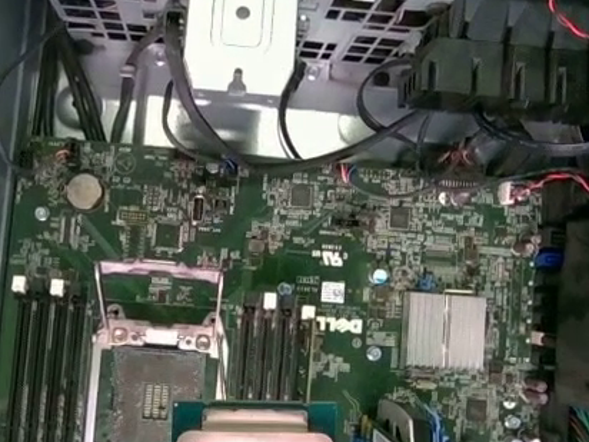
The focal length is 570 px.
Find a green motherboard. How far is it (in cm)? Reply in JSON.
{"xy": [368, 295], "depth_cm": 32.4}
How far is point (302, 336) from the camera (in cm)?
31.2
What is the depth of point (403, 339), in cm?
31.8
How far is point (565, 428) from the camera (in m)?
0.30
